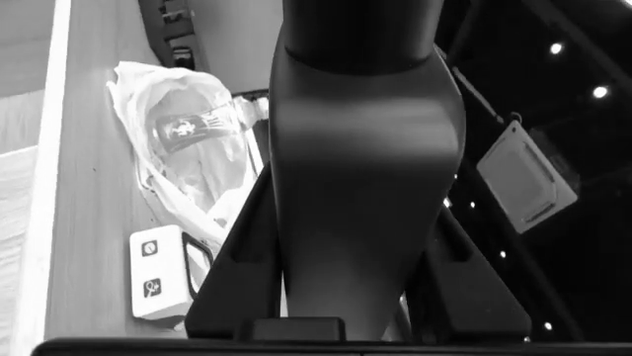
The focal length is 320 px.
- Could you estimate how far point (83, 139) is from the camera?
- 357 mm
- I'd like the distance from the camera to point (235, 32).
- 943 mm
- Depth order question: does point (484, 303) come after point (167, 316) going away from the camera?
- no
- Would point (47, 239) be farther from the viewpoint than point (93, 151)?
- no
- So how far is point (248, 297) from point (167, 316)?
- 343 mm
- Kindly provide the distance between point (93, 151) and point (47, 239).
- 141 mm
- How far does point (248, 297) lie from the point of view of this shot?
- 72 mm
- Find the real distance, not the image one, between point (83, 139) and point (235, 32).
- 699 mm
